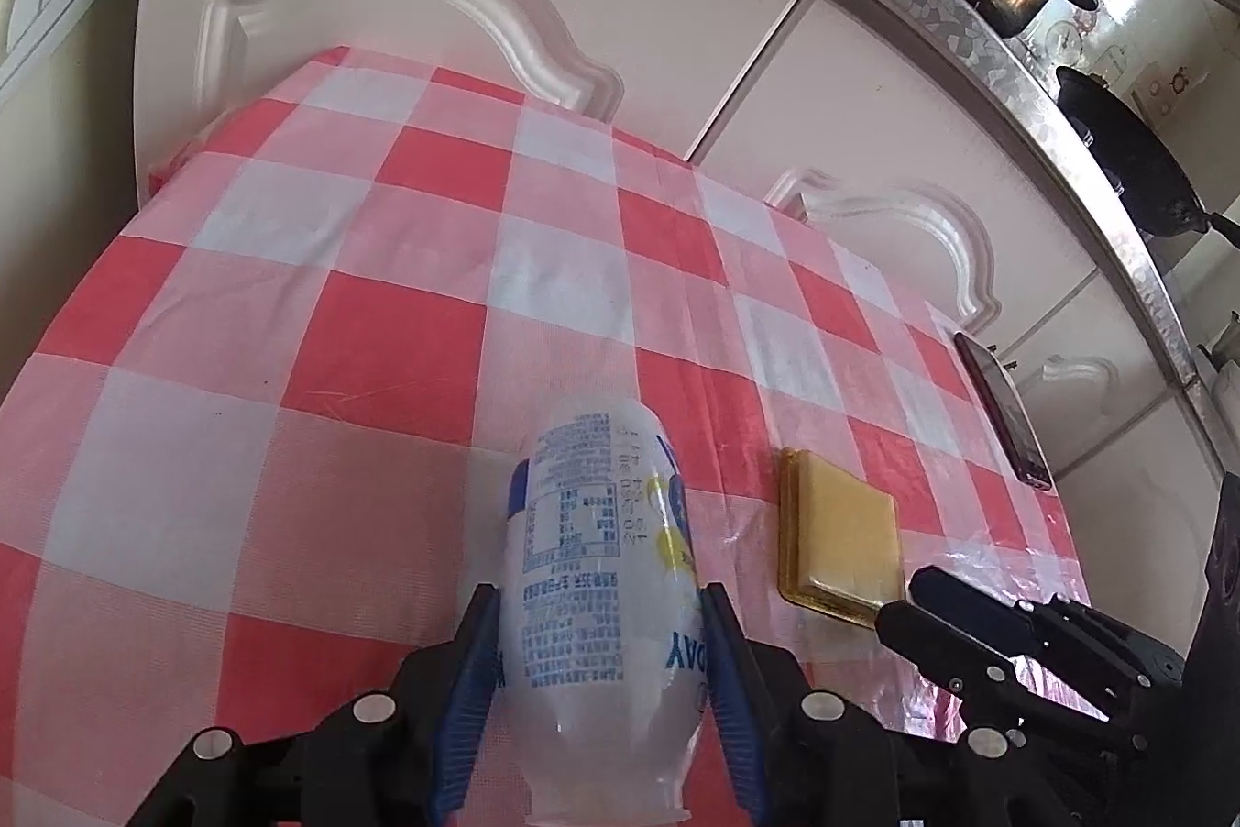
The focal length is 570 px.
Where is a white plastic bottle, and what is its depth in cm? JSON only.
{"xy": [593, 585], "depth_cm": 10.2}
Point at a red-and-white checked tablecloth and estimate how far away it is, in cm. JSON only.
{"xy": [282, 364], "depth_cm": 13.8}
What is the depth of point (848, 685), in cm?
16.6
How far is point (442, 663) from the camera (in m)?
0.089
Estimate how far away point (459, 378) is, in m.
0.162
